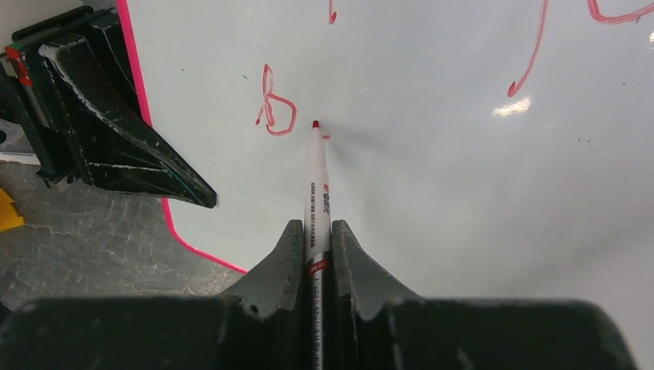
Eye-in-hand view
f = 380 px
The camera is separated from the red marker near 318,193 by 0.145 meters.
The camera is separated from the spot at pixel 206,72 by 0.189 meters.
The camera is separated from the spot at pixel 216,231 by 0.279 meters.
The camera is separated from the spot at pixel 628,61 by 0.125 meters.
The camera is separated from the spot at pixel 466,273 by 0.214 meters.
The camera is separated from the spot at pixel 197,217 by 0.276 meters.
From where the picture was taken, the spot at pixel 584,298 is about 0.195 meters away.
